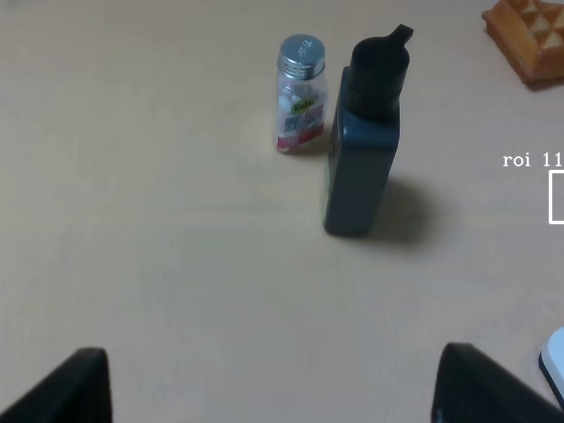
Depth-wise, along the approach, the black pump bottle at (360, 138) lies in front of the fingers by 23.6 centimeters.
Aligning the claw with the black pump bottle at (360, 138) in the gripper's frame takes 7.6 centimeters to the right and 0.9 centimeters up.
